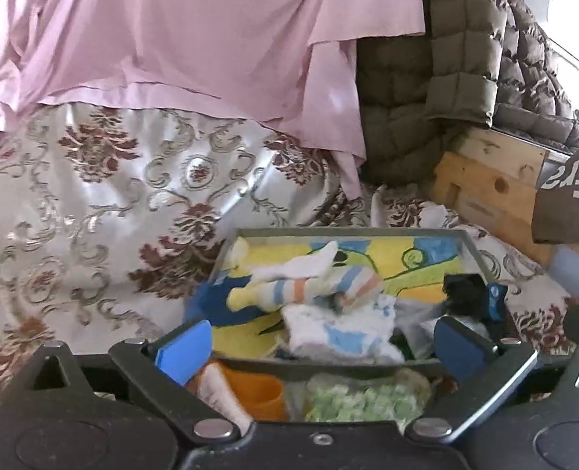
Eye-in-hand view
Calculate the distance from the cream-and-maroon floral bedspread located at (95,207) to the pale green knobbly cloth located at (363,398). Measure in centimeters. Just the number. 45.0
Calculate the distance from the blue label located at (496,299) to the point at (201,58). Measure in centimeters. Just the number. 87.1
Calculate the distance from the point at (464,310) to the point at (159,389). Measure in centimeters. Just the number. 34.9
